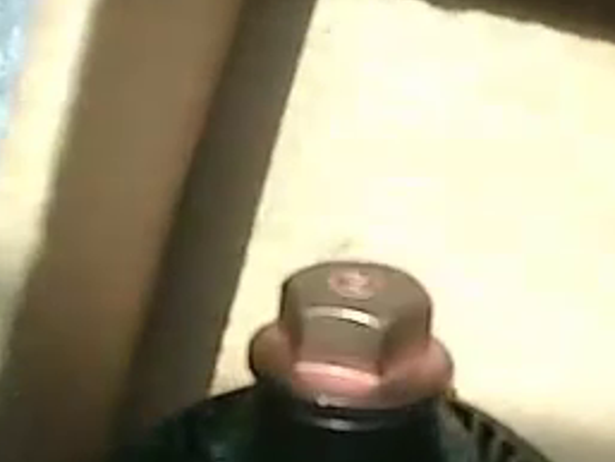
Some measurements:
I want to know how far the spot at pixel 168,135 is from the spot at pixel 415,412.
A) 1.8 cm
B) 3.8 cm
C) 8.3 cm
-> B
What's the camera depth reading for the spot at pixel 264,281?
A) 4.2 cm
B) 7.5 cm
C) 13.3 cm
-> C
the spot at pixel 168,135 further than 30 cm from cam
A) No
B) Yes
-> A
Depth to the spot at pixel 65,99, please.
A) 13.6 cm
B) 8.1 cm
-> B
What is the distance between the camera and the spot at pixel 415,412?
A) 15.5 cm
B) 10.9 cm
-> B
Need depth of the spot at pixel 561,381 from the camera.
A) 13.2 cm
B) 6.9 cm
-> A
